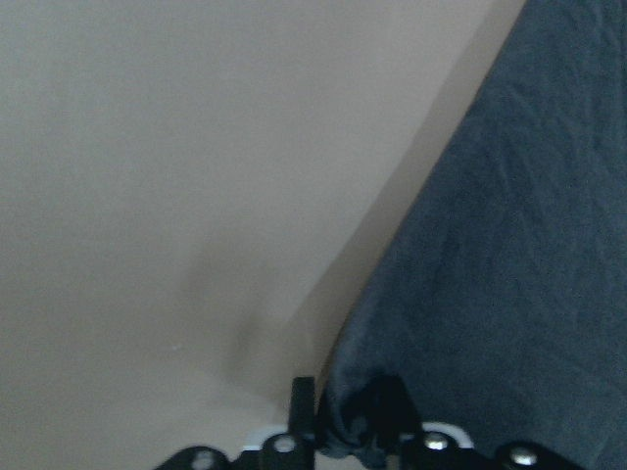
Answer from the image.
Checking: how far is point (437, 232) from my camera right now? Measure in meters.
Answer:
About 0.178 m.
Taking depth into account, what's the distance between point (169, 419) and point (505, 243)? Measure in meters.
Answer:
About 0.148 m.
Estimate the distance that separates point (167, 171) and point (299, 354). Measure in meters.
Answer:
About 0.082 m.
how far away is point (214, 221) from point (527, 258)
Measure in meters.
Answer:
About 0.132 m.
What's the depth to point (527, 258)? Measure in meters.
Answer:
About 0.194 m.
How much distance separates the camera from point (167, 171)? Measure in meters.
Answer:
About 0.155 m.
